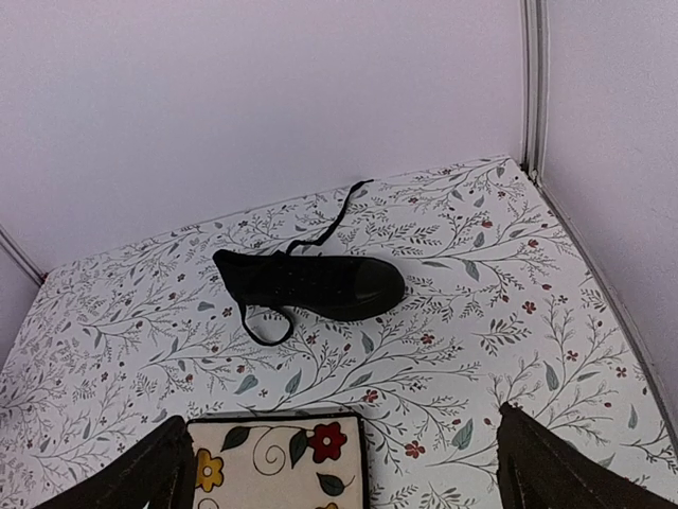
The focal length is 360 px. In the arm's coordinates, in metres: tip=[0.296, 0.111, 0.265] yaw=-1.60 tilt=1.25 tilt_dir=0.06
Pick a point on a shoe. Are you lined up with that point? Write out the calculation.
Shoe: pixel (344, 288)
Spot straight below the gripper: (414, 507)
Gap right in the image ≈ -0.049 m
Gap up in the image ≈ 0.238 m
Image right, in the arm's axes = (cos(yaw), sin(yaw)) = (cos(-1.60), sin(-1.60)) = (-0.029, -1.000)
Image up, in the arm's axes = (-sin(yaw), cos(yaw)) = (1.000, -0.029)
Move = gap right × image right + gap up × image up = -0.049 × (-0.029, -1.000) + 0.238 × (1.000, -0.029) = (0.239, 0.042) m
New position = tip + move = (0.296, 0.111) + (0.239, 0.042) = (0.535, 0.153) m
Length of the move = √(0.239² + 0.042²) = 0.243 m
Lined up (within 0.02 m)? 0.243 ≥ 0.02, so no
